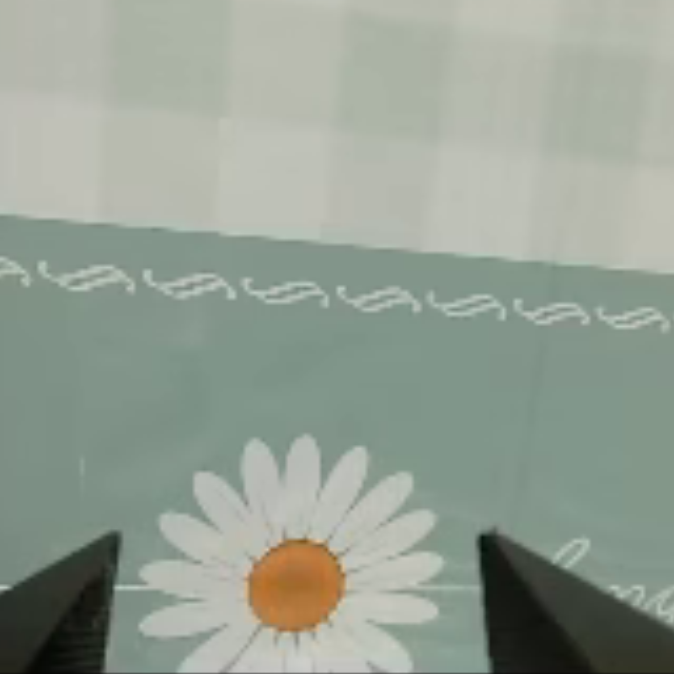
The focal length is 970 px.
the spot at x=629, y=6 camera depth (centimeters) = 37.4
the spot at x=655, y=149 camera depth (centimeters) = 38.7
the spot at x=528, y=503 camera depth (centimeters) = 39.9
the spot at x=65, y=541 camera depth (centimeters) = 34.8
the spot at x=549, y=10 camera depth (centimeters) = 36.6
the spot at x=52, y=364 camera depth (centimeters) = 33.7
